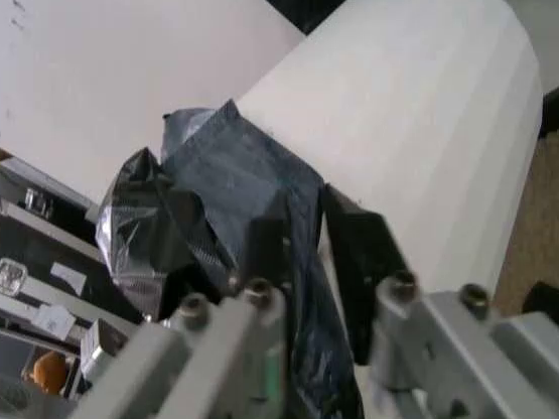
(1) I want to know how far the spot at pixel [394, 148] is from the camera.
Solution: 0.164 meters
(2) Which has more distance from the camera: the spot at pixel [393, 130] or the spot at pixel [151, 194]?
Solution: The spot at pixel [393, 130]
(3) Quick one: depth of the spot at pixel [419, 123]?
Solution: 0.172 meters
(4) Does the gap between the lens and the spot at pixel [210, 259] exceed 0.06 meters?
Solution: Yes
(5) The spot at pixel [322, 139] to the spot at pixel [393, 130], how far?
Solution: 0.037 meters
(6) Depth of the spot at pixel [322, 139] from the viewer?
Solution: 0.162 meters
